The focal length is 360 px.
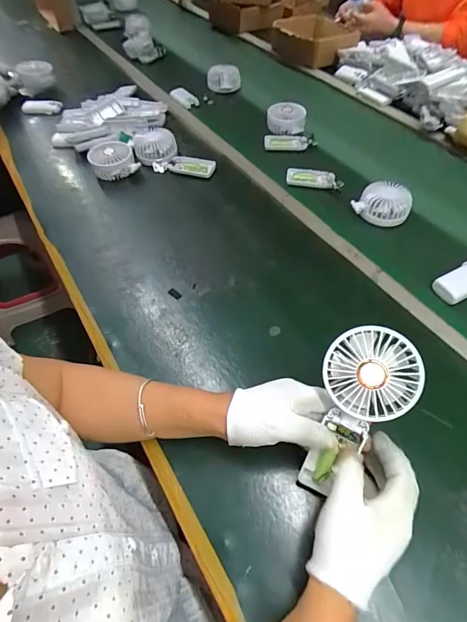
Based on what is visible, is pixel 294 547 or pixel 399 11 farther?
pixel 399 11

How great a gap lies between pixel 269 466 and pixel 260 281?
0.901ft

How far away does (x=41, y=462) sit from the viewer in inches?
10.40

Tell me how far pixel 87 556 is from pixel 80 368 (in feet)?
0.734

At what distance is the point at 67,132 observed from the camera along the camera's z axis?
789mm

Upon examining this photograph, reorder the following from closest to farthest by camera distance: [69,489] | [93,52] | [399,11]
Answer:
[69,489] < [93,52] < [399,11]

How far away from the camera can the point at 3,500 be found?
220 mm

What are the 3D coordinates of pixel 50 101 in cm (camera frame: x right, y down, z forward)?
(-43.8, -50.1, 86.2)

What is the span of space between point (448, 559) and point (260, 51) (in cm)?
126.8

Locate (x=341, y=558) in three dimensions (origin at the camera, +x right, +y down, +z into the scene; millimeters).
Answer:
(90, 204, 298)

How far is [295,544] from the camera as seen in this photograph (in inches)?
14.36

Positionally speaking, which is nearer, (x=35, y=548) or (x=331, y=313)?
(x=35, y=548)

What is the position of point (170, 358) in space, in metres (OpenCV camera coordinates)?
(-0.087, 0.065, 0.498)

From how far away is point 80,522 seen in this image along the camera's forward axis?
263 millimetres

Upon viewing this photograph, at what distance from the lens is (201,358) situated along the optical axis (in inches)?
19.61

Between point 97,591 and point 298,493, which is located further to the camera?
point 298,493

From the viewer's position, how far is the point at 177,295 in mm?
561

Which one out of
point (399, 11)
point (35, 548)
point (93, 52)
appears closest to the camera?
point (35, 548)

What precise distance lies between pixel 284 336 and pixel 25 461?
343 mm

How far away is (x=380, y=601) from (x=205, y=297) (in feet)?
1.344

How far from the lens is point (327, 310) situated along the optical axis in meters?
0.511

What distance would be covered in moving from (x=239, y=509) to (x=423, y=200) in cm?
75.4

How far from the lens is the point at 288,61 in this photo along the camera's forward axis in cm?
110.2
